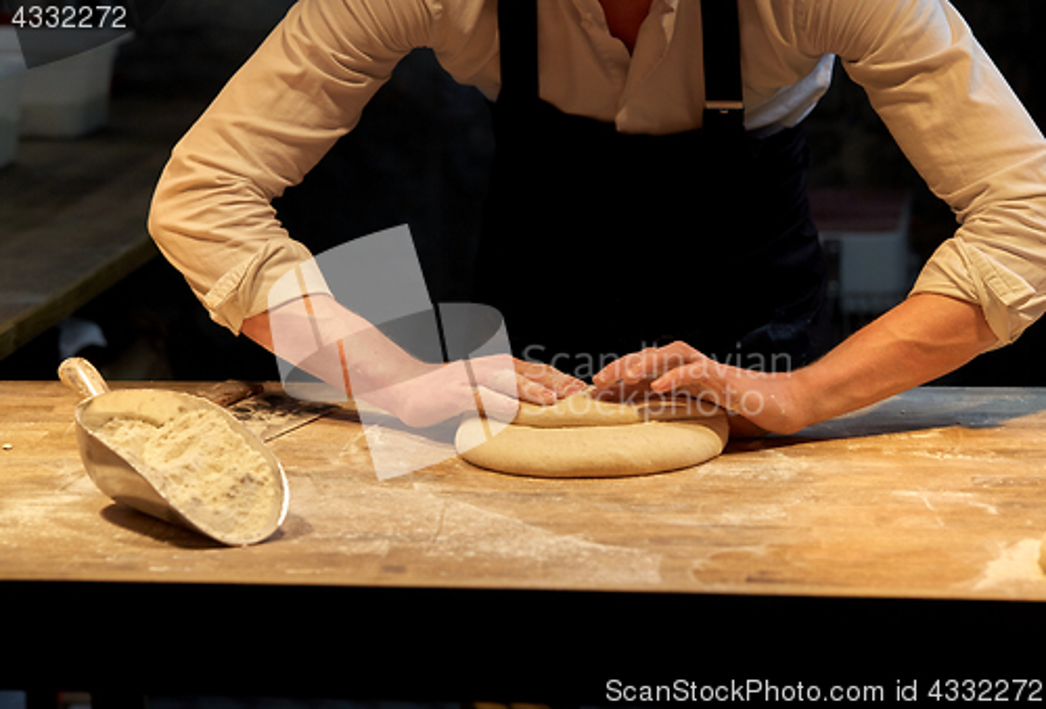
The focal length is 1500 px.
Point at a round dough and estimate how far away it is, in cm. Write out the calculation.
Position in the image: (597, 438)
Edges: (457, 446), (726, 431)
Size in pixels = √((726 − 457)² + (446 − 431)²) = 269 px
Physical size ≈ 23.5 cm
Depth = focal length × physical size / size in pixels = 1500 × 23.5 / 269 = 131.0 cm
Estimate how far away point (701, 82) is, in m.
1.397
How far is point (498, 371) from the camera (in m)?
1.344
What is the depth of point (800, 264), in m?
1.536
